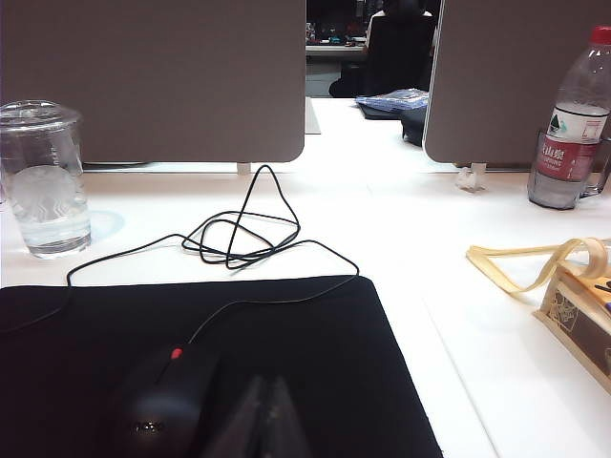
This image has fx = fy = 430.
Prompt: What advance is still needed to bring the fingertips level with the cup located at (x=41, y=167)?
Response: Estimated 0.325m.

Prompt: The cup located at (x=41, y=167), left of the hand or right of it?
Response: My answer: left.

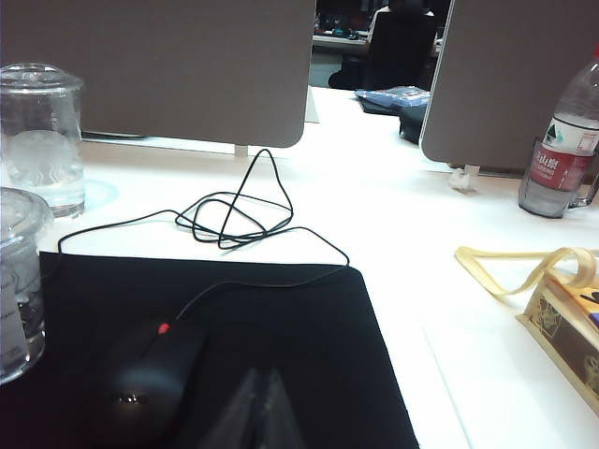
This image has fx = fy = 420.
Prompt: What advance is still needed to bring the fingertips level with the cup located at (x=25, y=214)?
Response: Estimated 0.154m.

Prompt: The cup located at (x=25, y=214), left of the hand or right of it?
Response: My answer: left.

